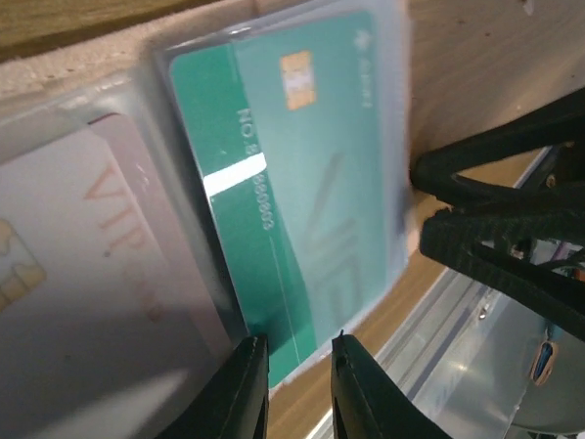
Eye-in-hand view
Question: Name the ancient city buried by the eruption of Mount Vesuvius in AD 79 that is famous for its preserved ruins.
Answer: Pompeii

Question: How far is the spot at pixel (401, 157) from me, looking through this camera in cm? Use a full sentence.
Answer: From where the picture was taken, the spot at pixel (401, 157) is about 13.9 cm away.

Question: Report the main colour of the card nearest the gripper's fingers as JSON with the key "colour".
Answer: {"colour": "green"}

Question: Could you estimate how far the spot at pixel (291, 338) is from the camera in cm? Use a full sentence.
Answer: From the viewpoint of this photo, the spot at pixel (291, 338) is 11.4 cm away.

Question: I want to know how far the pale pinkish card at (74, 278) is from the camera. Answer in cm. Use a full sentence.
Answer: The distance from the camera to the pale pinkish card at (74, 278) comes out to 6.7 cm.

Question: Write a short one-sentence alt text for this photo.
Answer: Black gripper fingers reach around a bank-style card lying beside another card in a clear sleeve.

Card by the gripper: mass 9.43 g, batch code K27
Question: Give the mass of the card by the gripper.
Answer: 9.43 g

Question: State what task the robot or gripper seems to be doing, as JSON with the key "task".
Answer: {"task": "picking up or placing a plastic card"}

